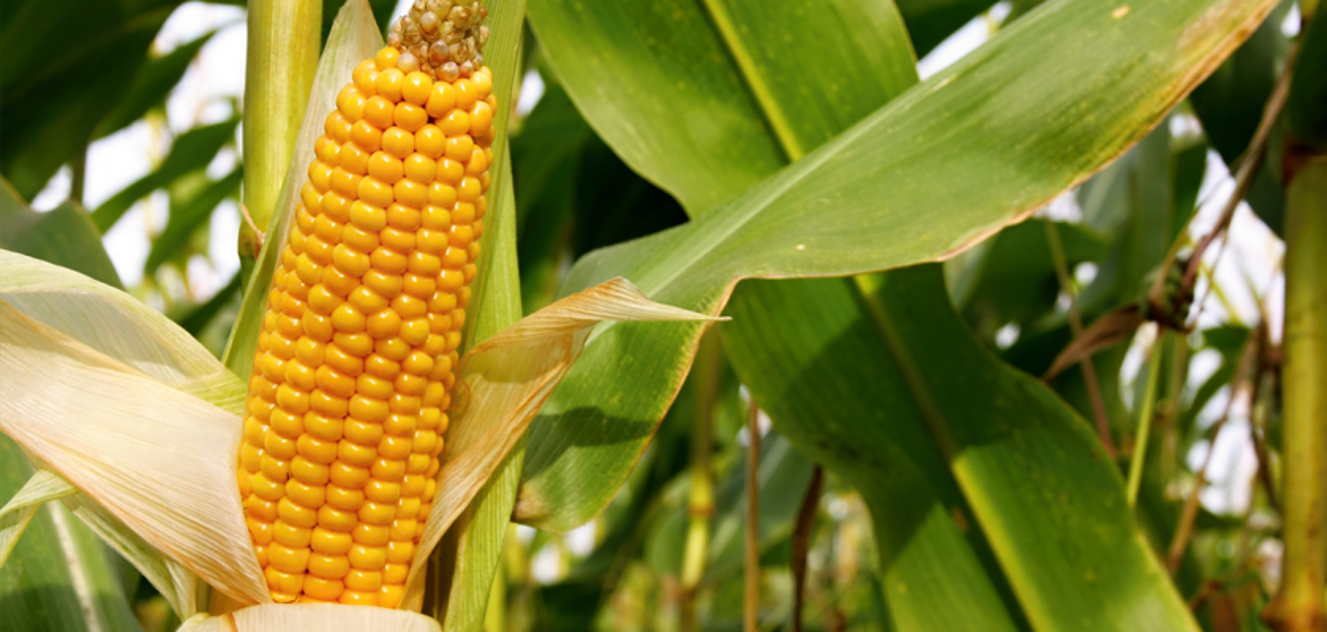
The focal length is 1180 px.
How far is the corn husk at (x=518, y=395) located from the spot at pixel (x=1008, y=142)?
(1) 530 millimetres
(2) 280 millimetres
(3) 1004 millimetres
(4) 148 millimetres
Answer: (4) 148 millimetres
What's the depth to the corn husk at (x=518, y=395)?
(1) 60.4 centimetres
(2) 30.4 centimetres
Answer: (2) 30.4 centimetres
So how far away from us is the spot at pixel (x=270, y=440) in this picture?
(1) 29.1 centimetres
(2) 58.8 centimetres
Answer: (1) 29.1 centimetres
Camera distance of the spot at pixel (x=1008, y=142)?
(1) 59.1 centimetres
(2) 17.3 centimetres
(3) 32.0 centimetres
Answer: (3) 32.0 centimetres
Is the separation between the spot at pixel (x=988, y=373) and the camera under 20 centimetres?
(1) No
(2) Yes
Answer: (1) No
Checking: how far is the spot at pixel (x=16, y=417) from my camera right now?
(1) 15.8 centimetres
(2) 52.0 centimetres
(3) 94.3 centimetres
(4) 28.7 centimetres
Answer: (4) 28.7 centimetres
